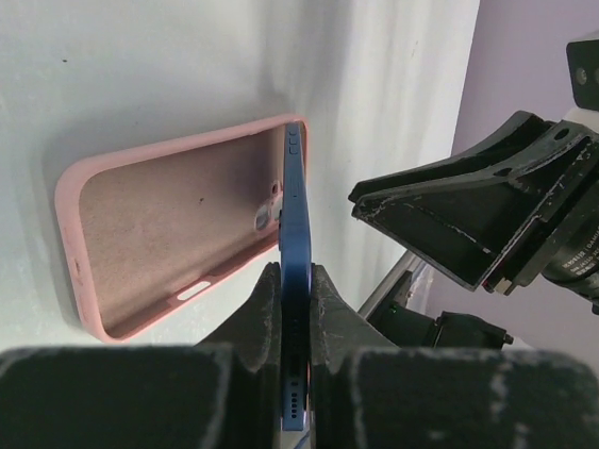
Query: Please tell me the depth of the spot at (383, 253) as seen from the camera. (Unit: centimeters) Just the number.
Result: 48.8
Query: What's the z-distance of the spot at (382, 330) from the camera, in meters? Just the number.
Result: 0.519
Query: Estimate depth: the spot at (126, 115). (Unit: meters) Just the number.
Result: 0.151
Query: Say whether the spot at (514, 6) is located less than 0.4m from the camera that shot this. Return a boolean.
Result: false
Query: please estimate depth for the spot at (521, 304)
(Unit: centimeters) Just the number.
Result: 71.6
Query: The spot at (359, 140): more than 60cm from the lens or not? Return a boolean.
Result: false
